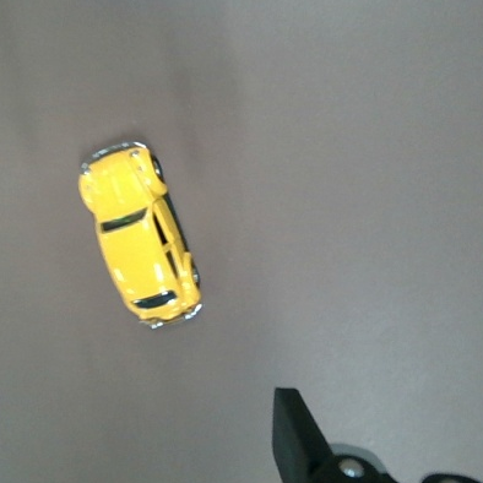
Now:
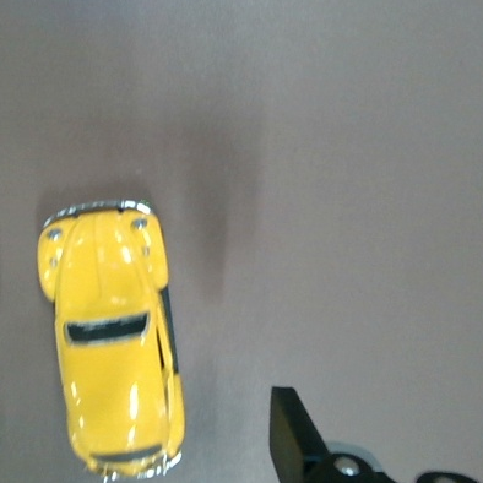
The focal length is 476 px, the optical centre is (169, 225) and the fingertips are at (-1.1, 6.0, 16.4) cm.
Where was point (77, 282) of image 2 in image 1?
[105, 199]
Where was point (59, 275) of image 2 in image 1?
[94, 196]
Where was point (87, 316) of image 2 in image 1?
[112, 216]
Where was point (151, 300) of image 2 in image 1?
[149, 201]
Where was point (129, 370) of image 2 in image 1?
[140, 244]
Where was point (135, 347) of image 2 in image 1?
[141, 229]
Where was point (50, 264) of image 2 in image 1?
[88, 189]
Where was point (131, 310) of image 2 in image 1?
[136, 208]
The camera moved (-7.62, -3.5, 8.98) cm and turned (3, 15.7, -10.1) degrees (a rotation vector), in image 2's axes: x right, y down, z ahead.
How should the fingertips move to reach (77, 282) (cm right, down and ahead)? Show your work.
Same point in image 1: (105, 199)
Lens distortion: small
With the camera's turn undone = (105, 199) rotated by (-3, -15.7, 10.1) degrees = (-32, 199)
Parallax in x = -32 − 77 = -109 px
Pixels from centre = -32 − 169 = -201 px
Depth = (focal length × move right − pixels from centre × move ahead) / parallax = (476 × (-7.62) − (-201) × 8.98) / (-109) = (-3627.12 − (-1804.98)) / (-109) = -1822.14 / (-109) = 16.7 cm
Right of the camera = (x − centre x) × depth / focal length = (77 − 169) × 16.7 / 476 = -3.2 cm
Down from the camera = (y − centre y) × depth / focal length = (282 − 225) × 16.7 / 476 = 2.0 cm
Offset = (right, down, depth) − fingertips = (-3.2, 2.0, 16.7) − (-1.1, 6.0, 16.4) = (-2.1, -4.0, 0.3) cm
Between the fingers? no
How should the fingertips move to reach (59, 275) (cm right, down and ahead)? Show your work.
Same point in image 1: (94, 196)
Lens distortion: small
With the camera's turn undone = (94, 196) rotated by (-3, -15.7, 10.1) degrees = (-44, 194)
Parallax in x = -44 − 59 = -103 px
Pixels from centre = -44 − 169 = -213 px
Depth = (focal length × move right − pixels from centre × move ahead) / parallax = (476 × (-7.62) − (-213) × 8.98) / (-103) = (-3627.12 − (-1912.74)) / (-103) = -1714.38 / (-103) = 16.6 cm
Right of the camera = (x − centre x) × depth / focal length = (59 − 169) × 16.6 / 476 = -3.8 cm
Down from the camera = (y − centre y) × depth / focal length = (275 − 225) × 16.6 / 476 = 1.7 cm
Offset = (right, down, depth) − fingertips = (-3.8, 1.7, 16.6) − (-1.1, 6.0, 16.4) = (-2.7, -4.3, 0.2) cm
Between the fingers? no
